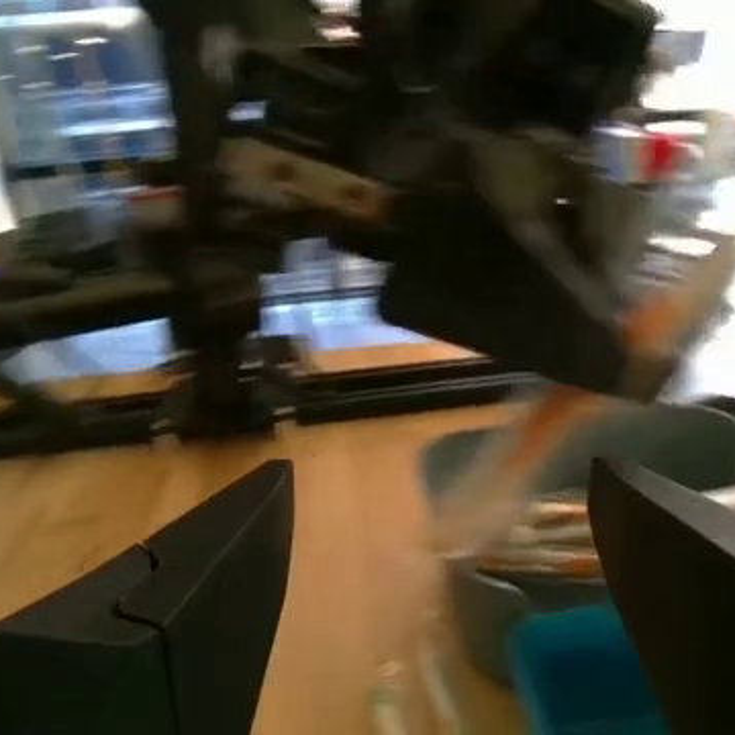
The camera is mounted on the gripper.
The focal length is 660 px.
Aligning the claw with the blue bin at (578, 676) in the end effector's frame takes 74 mm to the right and 182 mm down.
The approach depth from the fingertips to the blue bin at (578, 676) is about 135 mm.
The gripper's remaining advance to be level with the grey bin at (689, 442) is 287 mm.
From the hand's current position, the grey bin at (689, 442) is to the right.
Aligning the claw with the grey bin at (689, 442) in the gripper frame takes 181 mm to the right and 140 mm down.
